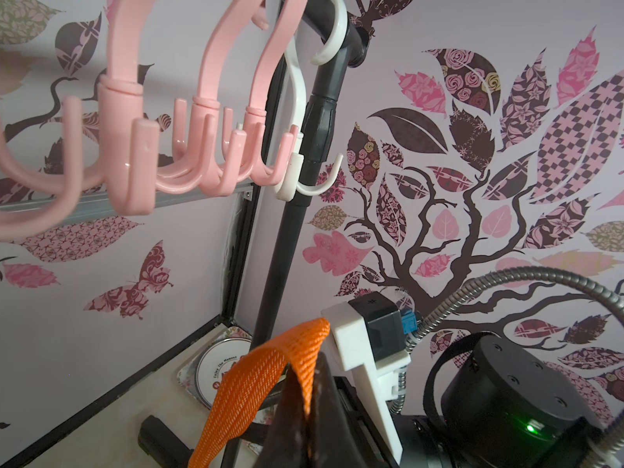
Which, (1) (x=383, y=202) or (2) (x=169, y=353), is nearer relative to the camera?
(1) (x=383, y=202)

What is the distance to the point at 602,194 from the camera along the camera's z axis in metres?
0.43

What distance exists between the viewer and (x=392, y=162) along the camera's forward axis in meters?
0.56

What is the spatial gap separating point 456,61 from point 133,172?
56.2 centimetres

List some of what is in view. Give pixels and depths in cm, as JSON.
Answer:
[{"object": "white hook", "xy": [294, 173], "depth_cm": 20.2}]

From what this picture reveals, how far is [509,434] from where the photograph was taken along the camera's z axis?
16.6cm

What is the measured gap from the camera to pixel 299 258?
2.408 ft

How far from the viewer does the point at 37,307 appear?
16.08 inches

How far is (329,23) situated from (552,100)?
0.46 metres

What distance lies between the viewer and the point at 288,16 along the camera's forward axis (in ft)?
0.40

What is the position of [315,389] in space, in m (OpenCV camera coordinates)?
(0.001, 0.040, 0.073)

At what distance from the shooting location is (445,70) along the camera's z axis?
476 mm

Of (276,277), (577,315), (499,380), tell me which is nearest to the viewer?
(499,380)

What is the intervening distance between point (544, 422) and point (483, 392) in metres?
0.03

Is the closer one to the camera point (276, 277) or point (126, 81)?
point (126, 81)

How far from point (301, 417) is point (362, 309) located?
0.12m

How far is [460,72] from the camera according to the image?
468 mm

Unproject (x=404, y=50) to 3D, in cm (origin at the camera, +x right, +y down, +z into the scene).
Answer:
(17.7, -33.0, 49.7)
